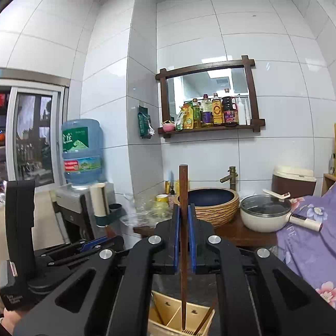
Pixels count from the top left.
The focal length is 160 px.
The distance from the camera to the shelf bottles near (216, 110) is 96.2 cm.
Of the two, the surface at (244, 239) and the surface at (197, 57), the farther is the surface at (197, 57).
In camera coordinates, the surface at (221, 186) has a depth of 109.8 cm.
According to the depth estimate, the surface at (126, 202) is 96.3 cm from the camera.
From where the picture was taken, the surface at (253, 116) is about 90.7 cm away.
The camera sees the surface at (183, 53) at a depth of 106.9 cm.
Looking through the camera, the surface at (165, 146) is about 124.3 cm away.
